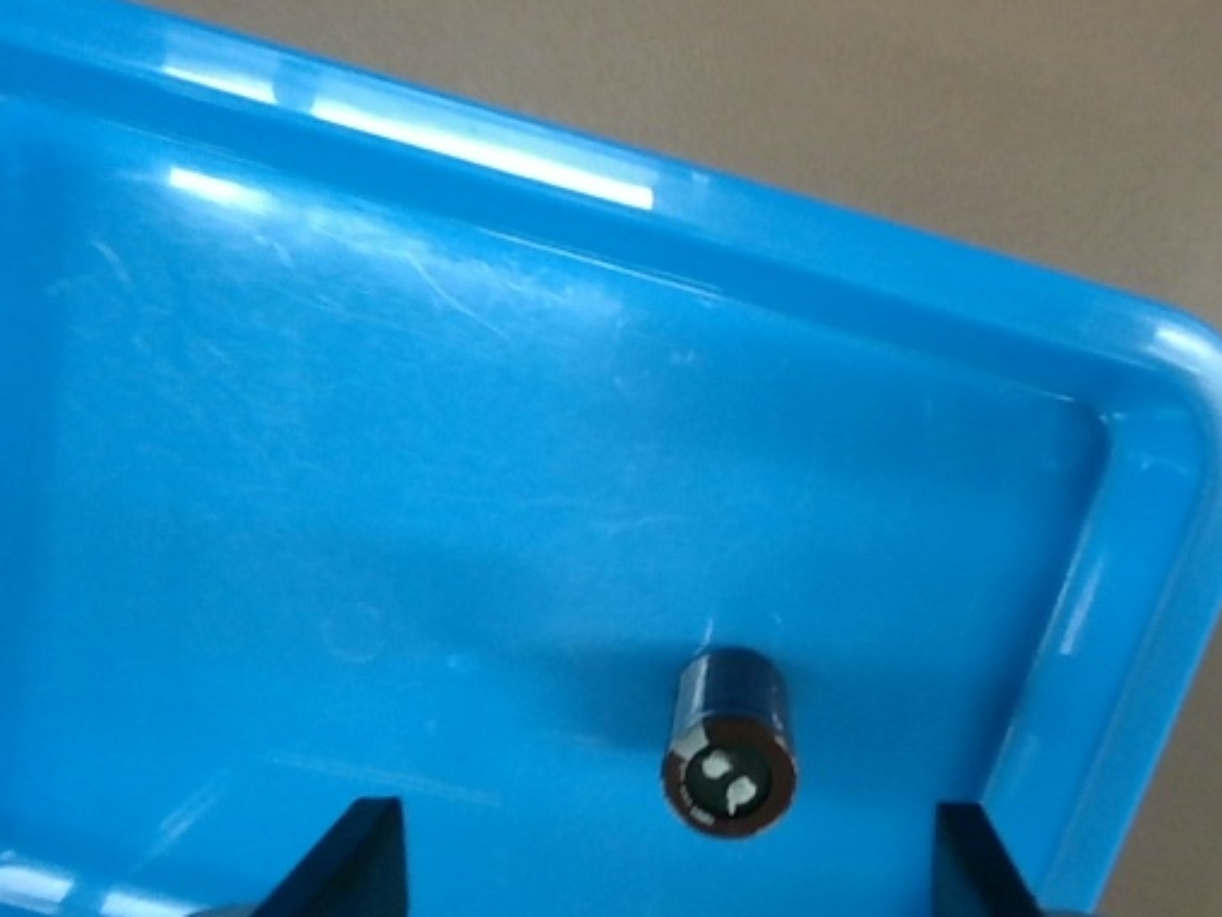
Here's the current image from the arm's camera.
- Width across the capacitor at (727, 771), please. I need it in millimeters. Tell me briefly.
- The span of the capacitor at (727, 771) from edge to edge is 26 millimeters.
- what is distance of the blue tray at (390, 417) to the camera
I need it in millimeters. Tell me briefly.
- Along the camera's viewing axis, the blue tray at (390, 417) is 230 millimeters out.
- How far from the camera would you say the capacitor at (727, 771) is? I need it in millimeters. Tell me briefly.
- The range from the camera to the capacitor at (727, 771) is 204 millimeters.
